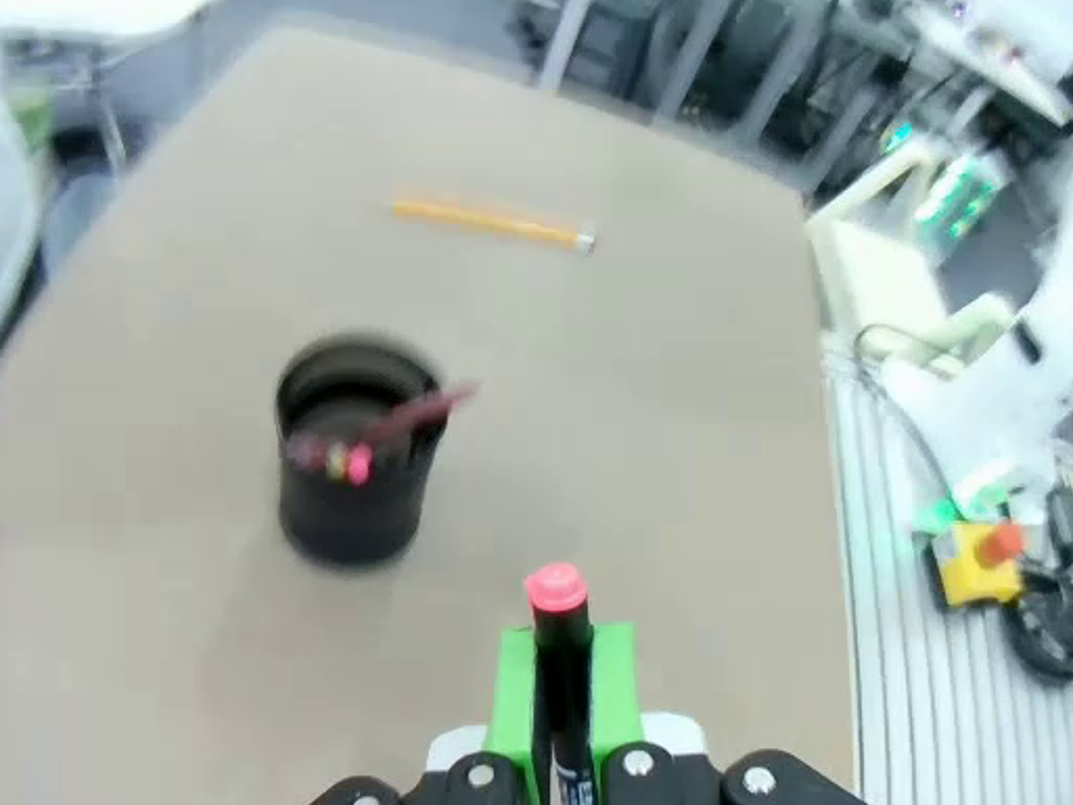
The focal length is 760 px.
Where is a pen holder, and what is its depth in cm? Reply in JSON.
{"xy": [344, 379], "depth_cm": 37.9}
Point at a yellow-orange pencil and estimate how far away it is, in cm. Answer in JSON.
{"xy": [576, 239], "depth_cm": 61.0}
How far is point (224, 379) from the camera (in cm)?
45.0
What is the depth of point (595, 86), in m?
2.512
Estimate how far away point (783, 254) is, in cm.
70.1
